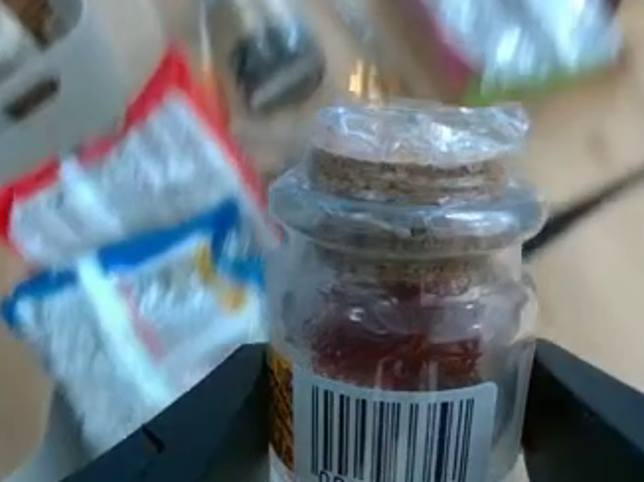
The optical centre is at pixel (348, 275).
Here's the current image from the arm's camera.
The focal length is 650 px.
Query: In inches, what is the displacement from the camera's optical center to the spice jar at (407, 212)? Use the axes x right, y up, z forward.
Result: (0.3, 0.3, 3.1)
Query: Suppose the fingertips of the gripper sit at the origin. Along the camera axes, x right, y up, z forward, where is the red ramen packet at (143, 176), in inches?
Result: (-3.8, 2.3, 6.5)
